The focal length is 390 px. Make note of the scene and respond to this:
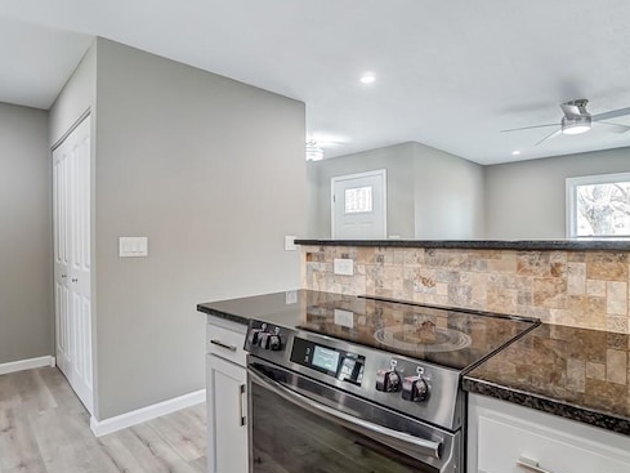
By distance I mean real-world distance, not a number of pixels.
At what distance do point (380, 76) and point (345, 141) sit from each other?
1999mm

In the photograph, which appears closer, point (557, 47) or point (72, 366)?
point (557, 47)

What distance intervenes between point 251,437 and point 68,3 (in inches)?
89.8

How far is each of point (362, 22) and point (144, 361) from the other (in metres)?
2.49

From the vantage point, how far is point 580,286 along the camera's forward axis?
119cm

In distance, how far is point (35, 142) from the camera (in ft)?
11.8

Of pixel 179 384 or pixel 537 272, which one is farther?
pixel 179 384

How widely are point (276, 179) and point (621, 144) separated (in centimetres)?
501

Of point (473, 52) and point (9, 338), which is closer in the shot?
point (473, 52)

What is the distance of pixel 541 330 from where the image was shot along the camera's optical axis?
118 cm

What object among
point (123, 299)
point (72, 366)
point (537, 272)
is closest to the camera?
point (537, 272)

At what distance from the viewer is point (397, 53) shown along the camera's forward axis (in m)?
2.63

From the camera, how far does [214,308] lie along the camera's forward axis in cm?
163

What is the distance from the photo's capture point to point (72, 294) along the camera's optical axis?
9.76ft

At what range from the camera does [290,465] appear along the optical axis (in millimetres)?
1223

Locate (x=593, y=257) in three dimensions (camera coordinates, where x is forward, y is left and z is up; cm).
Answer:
(117, -85, -6)

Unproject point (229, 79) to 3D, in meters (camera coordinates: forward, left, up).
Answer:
(3.00, 0.65, 1.21)

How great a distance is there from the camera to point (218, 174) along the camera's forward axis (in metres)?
2.92

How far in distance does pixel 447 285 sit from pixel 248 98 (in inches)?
91.6

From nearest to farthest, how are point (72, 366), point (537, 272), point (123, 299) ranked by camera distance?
point (537, 272), point (123, 299), point (72, 366)

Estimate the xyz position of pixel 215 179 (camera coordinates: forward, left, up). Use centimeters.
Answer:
(291, 74, 42)

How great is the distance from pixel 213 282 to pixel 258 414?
5.39 feet

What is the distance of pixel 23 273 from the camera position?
3535 mm
